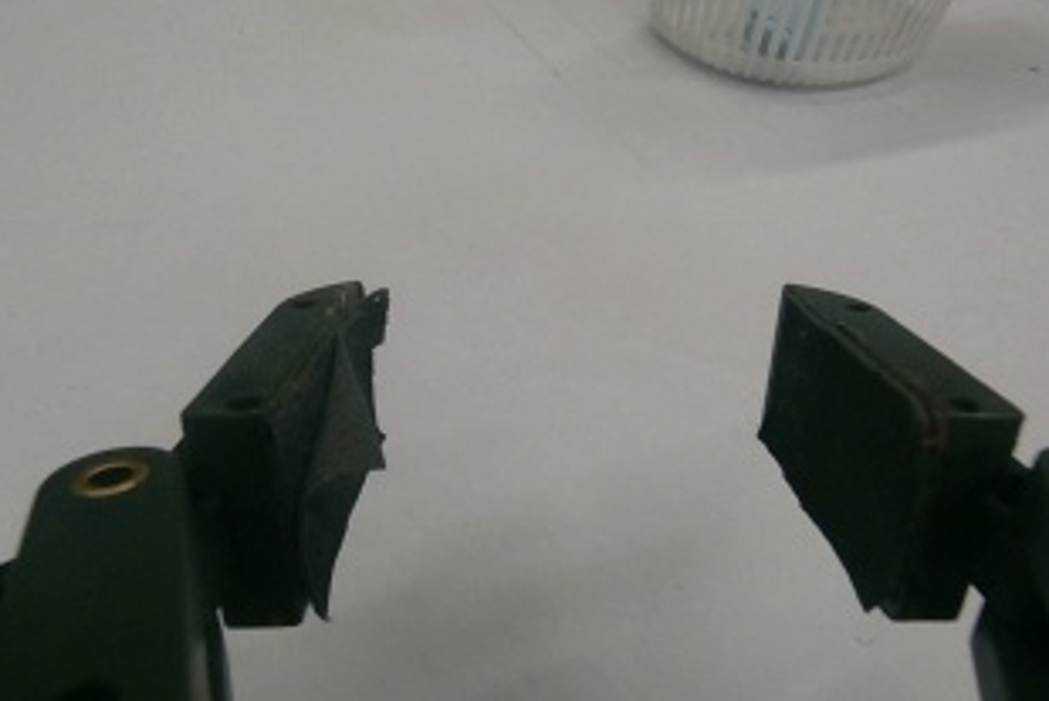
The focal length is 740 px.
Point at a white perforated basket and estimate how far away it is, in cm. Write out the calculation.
Pixel: (786, 32)
Opposite edges: (658, 32), (932, 32)
Size in the image = 932 - 658 = 274 px
Actual size: about 11.1 cm
Depth = focal length * actual size / size in the image = 740 * 11.1 / 274 = 30.0 cm
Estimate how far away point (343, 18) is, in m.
0.309
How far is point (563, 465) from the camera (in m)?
0.164
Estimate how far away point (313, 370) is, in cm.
8.7
